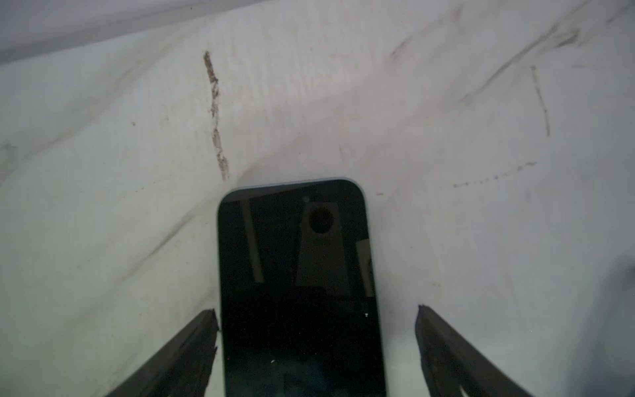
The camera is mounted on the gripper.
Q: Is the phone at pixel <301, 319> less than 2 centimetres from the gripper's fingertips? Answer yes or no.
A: yes
